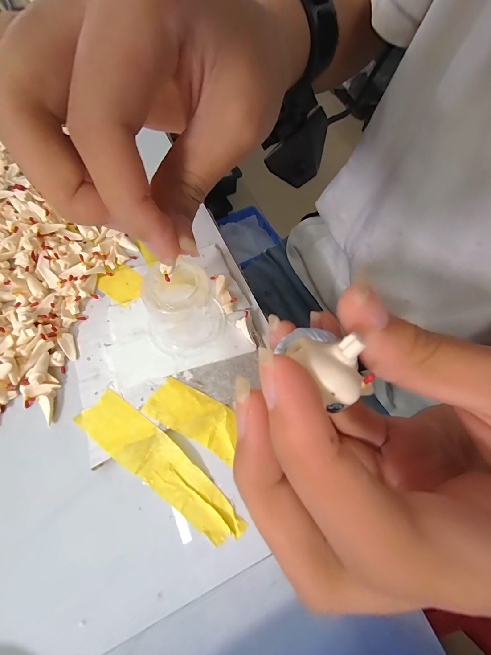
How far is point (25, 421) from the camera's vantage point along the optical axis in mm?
127

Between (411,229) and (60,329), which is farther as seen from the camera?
(411,229)

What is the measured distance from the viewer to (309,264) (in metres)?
0.321

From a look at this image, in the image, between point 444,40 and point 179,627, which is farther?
point 444,40

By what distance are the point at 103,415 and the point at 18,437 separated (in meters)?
0.039

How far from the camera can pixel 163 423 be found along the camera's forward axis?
12.4 cm

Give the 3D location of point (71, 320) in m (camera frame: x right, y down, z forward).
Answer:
(-0.089, -0.004, 0.142)

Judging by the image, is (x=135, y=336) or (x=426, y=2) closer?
(x=135, y=336)

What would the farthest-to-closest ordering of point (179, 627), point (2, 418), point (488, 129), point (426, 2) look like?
point (426, 2), point (488, 129), point (2, 418), point (179, 627)

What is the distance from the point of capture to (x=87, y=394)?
13.1 centimetres

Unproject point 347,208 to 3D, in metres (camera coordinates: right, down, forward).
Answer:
(0.095, -0.111, 0.258)

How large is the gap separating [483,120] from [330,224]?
0.138 meters

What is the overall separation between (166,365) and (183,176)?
0.082 m

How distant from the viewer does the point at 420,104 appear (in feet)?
0.577

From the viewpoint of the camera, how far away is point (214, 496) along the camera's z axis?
0.384ft

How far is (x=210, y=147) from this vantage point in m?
0.100

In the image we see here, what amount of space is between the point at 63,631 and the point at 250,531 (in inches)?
2.89

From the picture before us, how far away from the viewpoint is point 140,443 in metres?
0.121

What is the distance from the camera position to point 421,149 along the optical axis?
0.582ft

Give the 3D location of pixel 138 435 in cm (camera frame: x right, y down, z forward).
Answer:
(-4.7, 4.8, 12.2)

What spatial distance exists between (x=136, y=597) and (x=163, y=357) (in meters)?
0.092

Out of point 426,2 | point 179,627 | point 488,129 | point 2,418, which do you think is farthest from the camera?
point 426,2

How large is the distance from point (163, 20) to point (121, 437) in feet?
0.465
